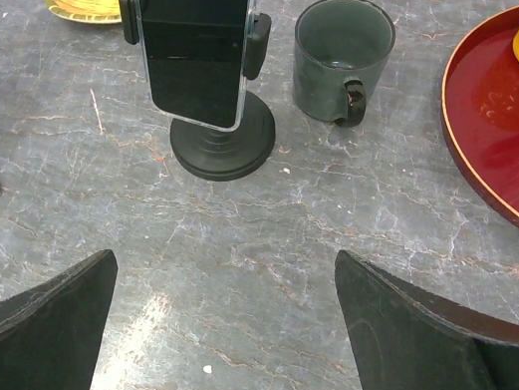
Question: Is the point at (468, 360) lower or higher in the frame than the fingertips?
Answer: Lower

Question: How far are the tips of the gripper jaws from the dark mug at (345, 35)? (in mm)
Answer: About 339 mm

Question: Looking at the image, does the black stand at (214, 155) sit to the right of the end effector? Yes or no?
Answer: No

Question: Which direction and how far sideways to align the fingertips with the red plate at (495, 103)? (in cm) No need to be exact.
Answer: 28 cm to the right

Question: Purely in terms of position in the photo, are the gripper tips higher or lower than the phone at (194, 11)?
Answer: Lower

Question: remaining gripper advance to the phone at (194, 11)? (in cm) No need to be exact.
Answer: About 16 cm

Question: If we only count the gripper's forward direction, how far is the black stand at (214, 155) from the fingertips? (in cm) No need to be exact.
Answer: About 21 cm

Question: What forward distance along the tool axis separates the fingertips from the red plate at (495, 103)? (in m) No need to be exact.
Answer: About 0.26 m

